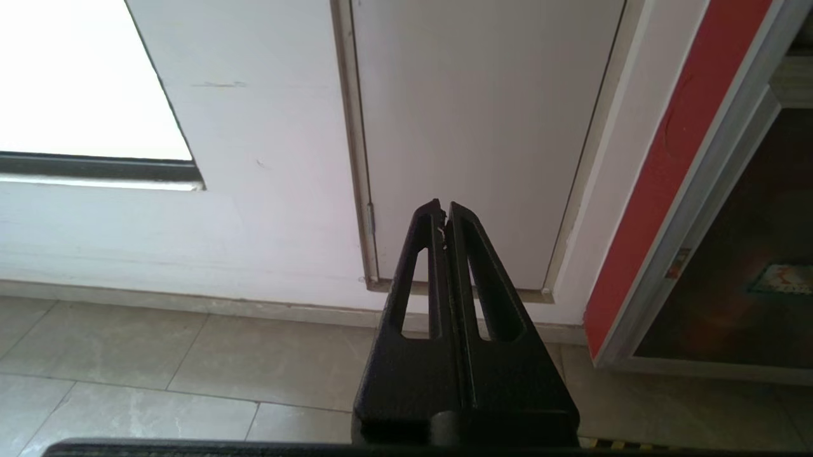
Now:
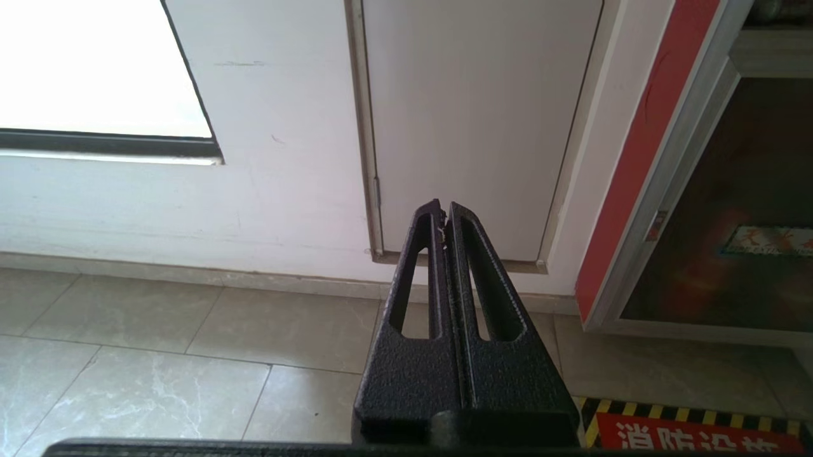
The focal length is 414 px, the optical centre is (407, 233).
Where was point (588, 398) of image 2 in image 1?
[599, 440]
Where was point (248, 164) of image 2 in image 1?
[231, 189]
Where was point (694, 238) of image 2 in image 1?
[719, 276]
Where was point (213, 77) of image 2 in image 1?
[190, 99]
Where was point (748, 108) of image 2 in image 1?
[789, 140]
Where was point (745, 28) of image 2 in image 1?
[791, 53]
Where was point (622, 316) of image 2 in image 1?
[637, 353]
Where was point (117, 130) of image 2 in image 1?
[90, 152]
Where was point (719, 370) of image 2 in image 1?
[739, 407]
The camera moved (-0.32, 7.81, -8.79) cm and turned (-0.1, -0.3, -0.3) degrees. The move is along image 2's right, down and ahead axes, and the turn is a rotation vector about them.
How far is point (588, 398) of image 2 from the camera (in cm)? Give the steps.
Same point in image 1: (599, 440)
Lens distortion: small
Corrected for the turn = (599, 440) rotated by (0.1, 0.3, 0.3) degrees = (600, 441)
Disparity in y = 441 - 398 = 43 px
Pixels from centre = 441 - 233 = 208 px
Depth = (focal length * move down - pixels from centre * move ahead) / disparity = (414 * 7.81 - 208 * (-8.79)) / 43 = (3233.34 - (-1828.32)) / 43 = 5061.66 / 43 = 117.7 cm
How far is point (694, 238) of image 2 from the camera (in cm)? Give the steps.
Same point in image 1: (719, 276)
Lens distortion: small
Corrected for the turn = (719, 276) rotated by (0.1, 0.3, 0.3) degrees = (722, 277)
Disparity in y = 277 - 238 = 39 px
Pixels from centre = 277 - 233 = 44 px
Depth = (focal length * move down - pixels from centre * move ahead) / disparity = (414 * 7.81 - 44 * (-8.79)) / 39 = (3233.34 - (-386.76)) / 39 = 3620.1 / 39 = 92.8 cm
